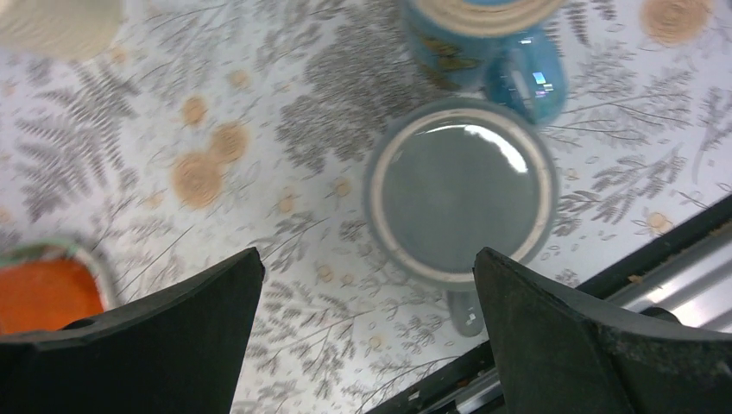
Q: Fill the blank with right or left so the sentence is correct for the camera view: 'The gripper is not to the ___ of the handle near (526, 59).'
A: right
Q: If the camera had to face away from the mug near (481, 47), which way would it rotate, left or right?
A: left
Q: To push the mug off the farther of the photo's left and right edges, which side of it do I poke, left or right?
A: right
